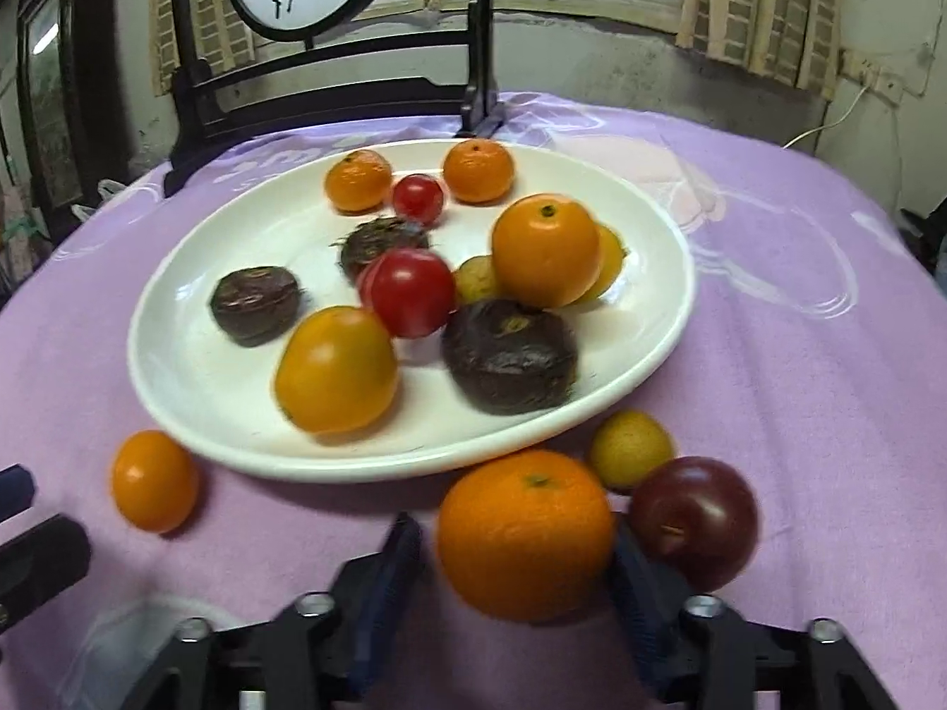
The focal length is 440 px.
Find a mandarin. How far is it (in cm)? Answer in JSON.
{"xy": [525, 535], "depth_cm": 9.3}
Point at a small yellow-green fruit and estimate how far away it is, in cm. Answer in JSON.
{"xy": [631, 448], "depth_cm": 12.3}
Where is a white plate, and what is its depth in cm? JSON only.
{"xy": [178, 369], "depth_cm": 13.8}
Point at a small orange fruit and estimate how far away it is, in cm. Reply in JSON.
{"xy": [154, 480], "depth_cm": 10.2}
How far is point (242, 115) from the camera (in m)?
0.32
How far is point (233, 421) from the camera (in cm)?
13.3
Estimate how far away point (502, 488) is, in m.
0.10
